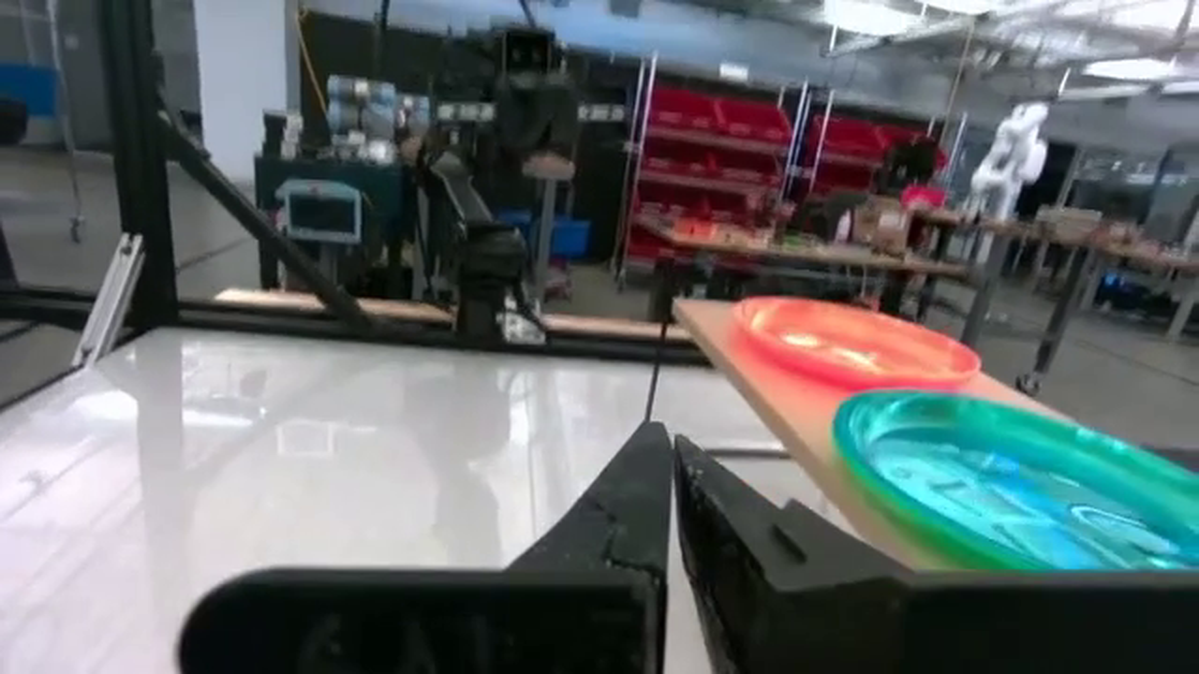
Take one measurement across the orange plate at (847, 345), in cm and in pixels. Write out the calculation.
True size ~ 14.4 cm
Edges: (736, 318), (970, 377)
Size in pixels = sqrt((970 - 736)**2 + (377 - 318)**2) = 241 px
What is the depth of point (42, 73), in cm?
338.5
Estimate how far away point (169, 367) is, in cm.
57.5
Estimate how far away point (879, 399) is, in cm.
28.2
